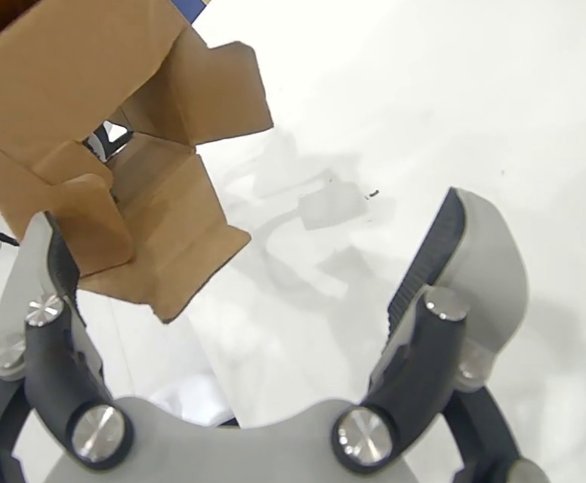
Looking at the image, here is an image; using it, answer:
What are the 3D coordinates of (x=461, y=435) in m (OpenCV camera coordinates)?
(0.035, 0.040, 0.087)

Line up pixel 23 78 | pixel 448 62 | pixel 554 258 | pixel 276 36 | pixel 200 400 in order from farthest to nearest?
pixel 200 400
pixel 276 36
pixel 448 62
pixel 554 258
pixel 23 78

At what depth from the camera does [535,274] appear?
0.252 m

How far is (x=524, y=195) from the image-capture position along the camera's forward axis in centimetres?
26.6

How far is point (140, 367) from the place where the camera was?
1249mm

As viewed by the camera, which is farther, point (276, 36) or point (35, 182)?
point (276, 36)

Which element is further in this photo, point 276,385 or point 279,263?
point 279,263

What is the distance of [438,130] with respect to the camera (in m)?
0.309

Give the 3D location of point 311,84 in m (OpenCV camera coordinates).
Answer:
(0.027, -0.172, 0.389)

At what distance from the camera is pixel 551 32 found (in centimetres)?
28.8

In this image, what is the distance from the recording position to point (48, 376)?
0.067m

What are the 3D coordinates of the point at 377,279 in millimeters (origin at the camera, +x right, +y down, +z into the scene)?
(65, 27, 295)

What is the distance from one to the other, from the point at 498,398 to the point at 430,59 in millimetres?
268

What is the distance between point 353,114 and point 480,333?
0.302m

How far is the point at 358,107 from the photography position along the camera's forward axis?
1.154 ft

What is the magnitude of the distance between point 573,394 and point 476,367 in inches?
7.57

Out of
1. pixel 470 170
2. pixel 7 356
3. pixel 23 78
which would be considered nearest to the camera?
pixel 7 356

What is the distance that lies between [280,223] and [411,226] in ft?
0.374

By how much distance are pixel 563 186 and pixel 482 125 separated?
6.9cm

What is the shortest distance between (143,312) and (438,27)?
1.296m

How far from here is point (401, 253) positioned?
0.293 meters

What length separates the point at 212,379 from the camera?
705mm

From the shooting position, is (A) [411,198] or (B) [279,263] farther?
(B) [279,263]
